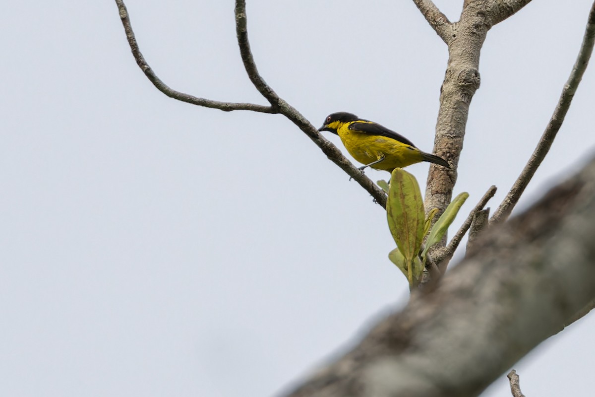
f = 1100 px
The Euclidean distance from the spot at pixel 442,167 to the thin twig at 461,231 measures 13.1 cm.
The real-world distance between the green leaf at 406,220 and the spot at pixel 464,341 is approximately 24.9 cm.
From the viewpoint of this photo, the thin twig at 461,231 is 85.4 cm away.
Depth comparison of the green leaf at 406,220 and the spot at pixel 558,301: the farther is the green leaf at 406,220.
